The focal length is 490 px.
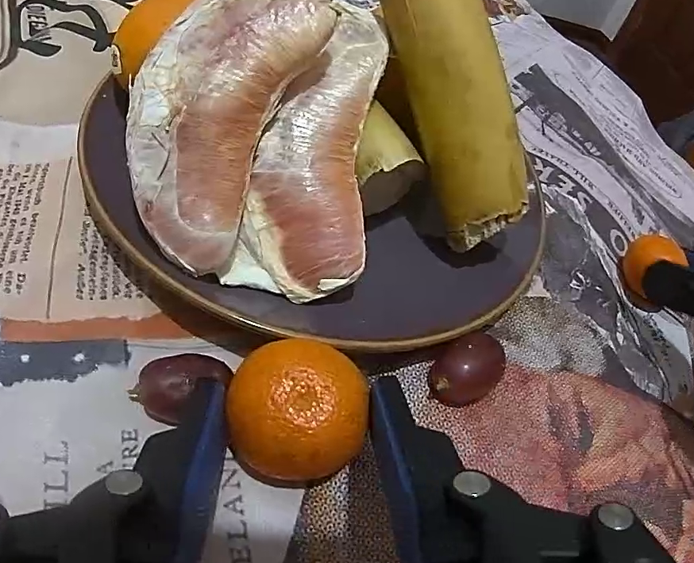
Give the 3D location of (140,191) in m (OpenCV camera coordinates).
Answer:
(-0.059, -0.026, 0.130)

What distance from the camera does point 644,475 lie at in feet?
0.477

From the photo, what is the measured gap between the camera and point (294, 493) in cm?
12.1

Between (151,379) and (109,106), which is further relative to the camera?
(109,106)

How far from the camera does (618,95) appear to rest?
0.355m

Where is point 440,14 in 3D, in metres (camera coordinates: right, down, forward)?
(0.034, -0.090, 0.146)

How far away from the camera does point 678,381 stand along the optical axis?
0.178 m

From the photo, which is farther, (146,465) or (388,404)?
(388,404)

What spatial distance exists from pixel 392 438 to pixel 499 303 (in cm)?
8.4

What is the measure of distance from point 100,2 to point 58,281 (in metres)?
0.221

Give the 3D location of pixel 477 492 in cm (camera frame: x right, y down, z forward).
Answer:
(2.3, 3.6, 7.7)

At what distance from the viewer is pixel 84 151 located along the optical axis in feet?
0.487

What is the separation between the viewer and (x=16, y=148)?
0.156m

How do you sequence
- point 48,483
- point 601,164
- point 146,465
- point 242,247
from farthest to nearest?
point 601,164, point 242,247, point 48,483, point 146,465

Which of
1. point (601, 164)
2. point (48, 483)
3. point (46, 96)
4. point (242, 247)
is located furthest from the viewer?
point (601, 164)

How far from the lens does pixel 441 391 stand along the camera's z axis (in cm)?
14.3

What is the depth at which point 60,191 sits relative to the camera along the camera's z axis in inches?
6.01

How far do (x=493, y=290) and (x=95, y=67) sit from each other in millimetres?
204

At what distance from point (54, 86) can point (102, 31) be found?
0.063m

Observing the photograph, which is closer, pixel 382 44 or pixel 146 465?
pixel 146 465

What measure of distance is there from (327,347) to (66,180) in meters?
0.116

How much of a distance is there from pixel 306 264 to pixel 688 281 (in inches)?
5.97

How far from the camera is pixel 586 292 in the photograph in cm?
19.2
